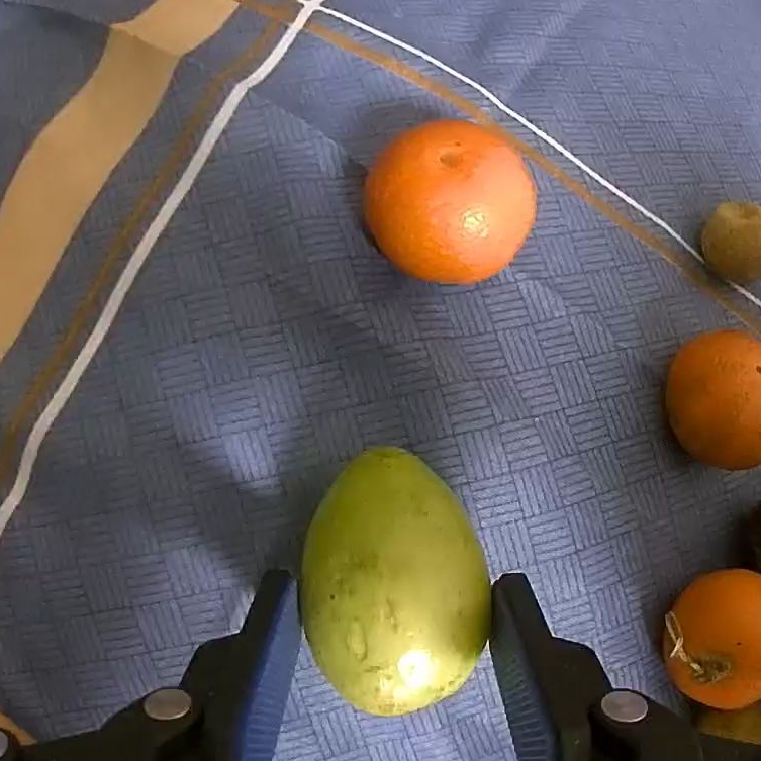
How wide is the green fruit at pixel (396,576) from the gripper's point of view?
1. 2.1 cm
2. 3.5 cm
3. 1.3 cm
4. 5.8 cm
2.
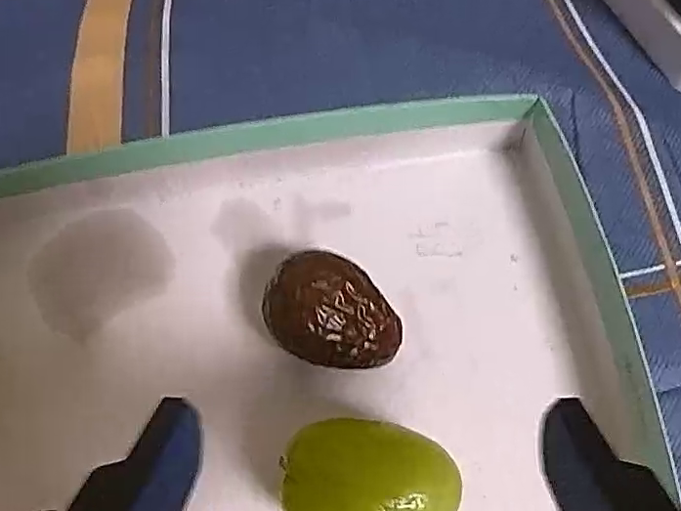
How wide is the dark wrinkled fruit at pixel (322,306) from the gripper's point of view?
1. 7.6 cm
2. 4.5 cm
2.
